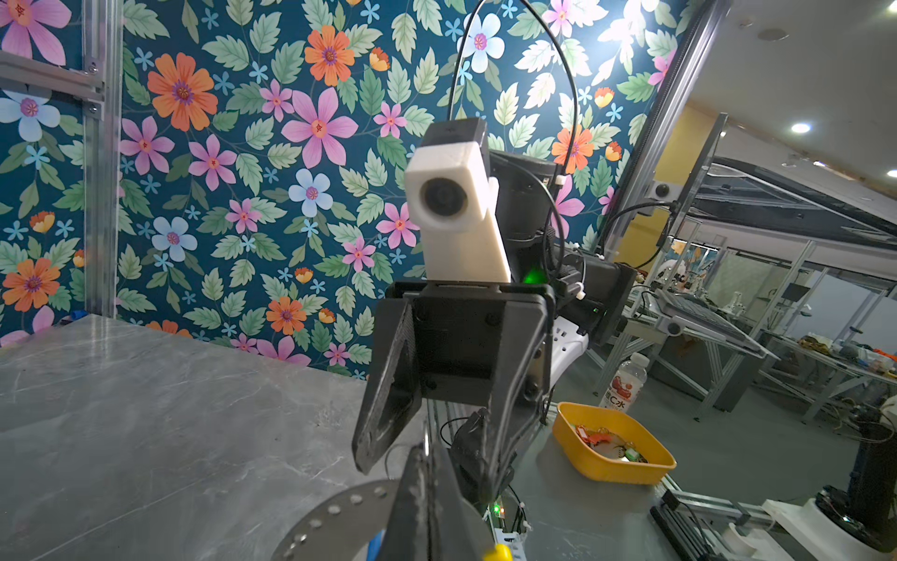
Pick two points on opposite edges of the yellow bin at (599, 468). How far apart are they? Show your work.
Physical span ≈ 26.2 cm
Edges: (554, 436), (672, 457)
Apparent span = √((672 − 554)² + (457 − 436)²) = 120 px
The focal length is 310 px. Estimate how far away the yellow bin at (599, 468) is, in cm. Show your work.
Depth = focal length × physical span / apparent span = 310 × 26.2 / 120 = 67.7 cm
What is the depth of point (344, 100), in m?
0.601
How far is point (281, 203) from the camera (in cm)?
64.9
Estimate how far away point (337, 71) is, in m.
0.585
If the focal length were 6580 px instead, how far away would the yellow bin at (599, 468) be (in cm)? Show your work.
Depth = focal length × physical span / apparent span = 6580 × 26.2 / 120 = 1436.6 cm
